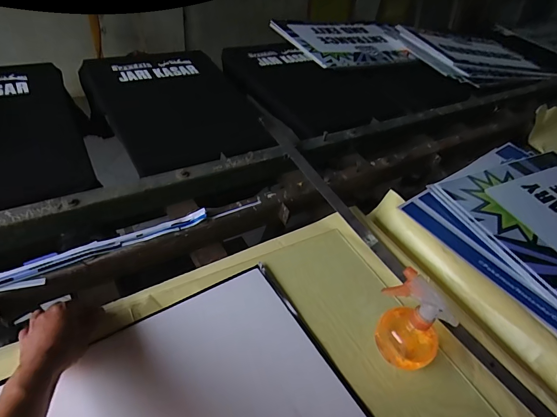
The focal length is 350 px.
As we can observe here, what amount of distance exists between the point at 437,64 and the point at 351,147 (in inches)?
25.29

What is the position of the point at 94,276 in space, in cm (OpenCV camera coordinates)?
(-29.5, 10.8, 56.6)

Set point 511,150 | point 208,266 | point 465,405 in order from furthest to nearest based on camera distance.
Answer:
point 511,150 > point 208,266 > point 465,405

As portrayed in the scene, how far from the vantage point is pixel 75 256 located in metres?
0.562

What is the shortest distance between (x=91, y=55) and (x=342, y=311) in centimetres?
244.2

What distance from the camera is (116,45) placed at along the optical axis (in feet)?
7.408

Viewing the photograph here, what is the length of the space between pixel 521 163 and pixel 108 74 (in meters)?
1.146

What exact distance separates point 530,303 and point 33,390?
69.3cm

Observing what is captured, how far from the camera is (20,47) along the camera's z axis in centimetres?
217.9

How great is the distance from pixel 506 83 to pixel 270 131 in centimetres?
98.3

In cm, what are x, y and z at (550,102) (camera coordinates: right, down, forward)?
(95.6, -37.3, 124.7)

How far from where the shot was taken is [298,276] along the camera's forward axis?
644 mm

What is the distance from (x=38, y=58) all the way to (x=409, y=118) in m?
2.316

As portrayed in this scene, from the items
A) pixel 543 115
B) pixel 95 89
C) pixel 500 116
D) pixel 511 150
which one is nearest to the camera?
pixel 511 150

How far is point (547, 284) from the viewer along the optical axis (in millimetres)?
585

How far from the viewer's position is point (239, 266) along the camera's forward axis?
64.4cm

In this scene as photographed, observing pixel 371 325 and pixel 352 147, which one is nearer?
pixel 371 325

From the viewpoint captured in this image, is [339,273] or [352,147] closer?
[339,273]

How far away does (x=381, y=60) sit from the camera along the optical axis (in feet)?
4.399

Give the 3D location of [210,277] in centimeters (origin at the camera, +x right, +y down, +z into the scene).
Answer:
(-11.7, 12.0, 61.4)

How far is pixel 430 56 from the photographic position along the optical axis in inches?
53.48

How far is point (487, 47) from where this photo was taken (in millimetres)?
1551

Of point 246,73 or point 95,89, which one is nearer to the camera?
point 95,89
